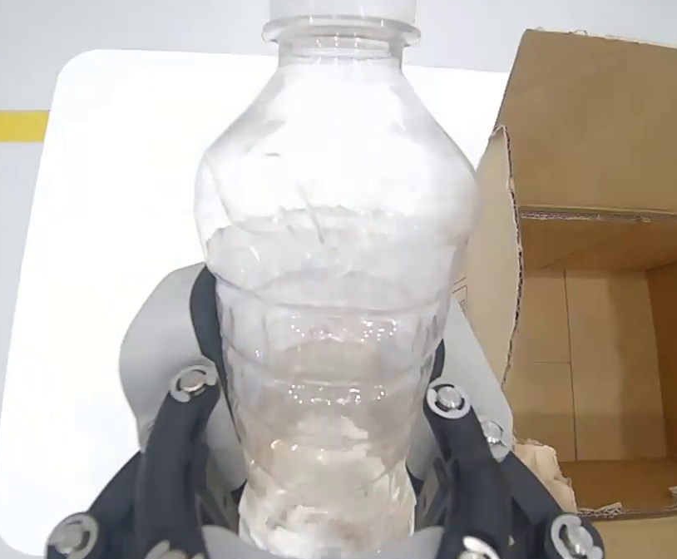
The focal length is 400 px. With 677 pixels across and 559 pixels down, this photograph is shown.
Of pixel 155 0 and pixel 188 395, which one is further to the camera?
pixel 155 0

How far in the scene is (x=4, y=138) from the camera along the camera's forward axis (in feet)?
3.552

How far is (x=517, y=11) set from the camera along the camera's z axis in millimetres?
1281

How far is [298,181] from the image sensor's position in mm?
74

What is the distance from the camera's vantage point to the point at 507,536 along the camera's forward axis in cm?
6.3

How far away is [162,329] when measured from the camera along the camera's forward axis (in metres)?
0.101

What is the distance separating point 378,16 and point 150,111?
496 mm

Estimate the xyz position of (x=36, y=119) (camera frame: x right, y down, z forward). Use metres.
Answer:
(-0.873, -0.465, 1.107)

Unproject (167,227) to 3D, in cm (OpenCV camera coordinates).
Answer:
(-19.7, -6.0, 45.3)

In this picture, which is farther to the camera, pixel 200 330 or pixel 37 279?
pixel 37 279

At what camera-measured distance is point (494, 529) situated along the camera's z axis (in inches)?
2.50

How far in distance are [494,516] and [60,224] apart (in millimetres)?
522

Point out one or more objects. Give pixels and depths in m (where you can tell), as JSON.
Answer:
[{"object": "white tabletop", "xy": [118, 208], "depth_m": 0.452}, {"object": "clear plastic bottle", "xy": [334, 261]}]

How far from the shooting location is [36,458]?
0.386m

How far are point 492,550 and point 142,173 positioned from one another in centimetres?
50.8

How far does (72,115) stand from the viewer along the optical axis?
47.2 cm

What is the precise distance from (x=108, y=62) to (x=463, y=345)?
581 mm

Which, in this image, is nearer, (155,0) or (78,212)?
(78,212)
